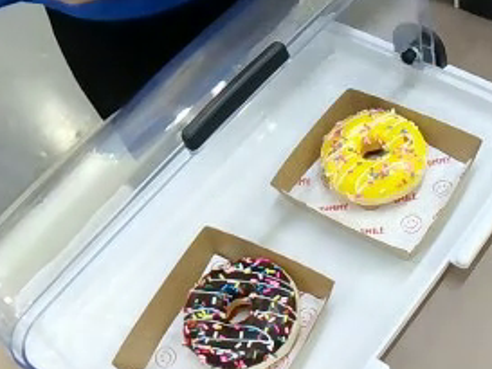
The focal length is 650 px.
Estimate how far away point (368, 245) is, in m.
0.543
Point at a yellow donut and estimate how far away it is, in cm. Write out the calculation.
Location: (375, 150)
Edge pixels: (327, 181), (420, 134)
Apparent size = sqrt((420 - 327)^2 + (181 - 134)^2) = 104 px
Real size: about 9.1 cm
Depth = focal length * real size / apparent size = 650 * 9.1 / 104 = 56.9 cm
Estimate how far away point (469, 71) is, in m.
0.644
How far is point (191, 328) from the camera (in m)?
0.496
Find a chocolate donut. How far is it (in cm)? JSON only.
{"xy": [255, 285], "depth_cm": 50.1}
